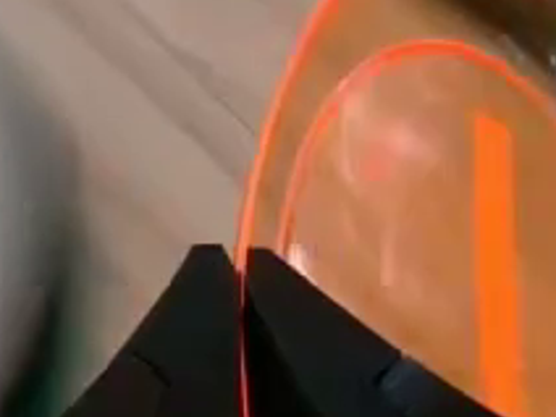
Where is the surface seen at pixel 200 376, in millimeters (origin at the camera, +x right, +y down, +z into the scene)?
(-7, 14, 71)

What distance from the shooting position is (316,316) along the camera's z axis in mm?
86

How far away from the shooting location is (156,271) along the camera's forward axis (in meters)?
0.26

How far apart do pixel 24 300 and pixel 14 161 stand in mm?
36

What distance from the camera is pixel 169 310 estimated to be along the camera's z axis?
0.09m

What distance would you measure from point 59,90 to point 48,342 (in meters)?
0.09

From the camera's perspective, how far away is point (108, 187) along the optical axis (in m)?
0.27

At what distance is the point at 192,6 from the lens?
31.6 cm

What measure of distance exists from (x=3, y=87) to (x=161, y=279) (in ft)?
0.26

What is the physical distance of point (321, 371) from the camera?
2.94 inches

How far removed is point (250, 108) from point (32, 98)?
76 millimetres

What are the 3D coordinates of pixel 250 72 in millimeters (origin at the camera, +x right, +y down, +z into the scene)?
(-11, -50, 308)

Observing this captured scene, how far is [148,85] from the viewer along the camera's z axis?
0.29 metres

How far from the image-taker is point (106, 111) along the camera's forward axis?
0.931ft

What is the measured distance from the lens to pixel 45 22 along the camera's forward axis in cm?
29.4

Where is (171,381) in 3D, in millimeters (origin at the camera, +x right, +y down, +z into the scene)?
(-9, 14, 70)
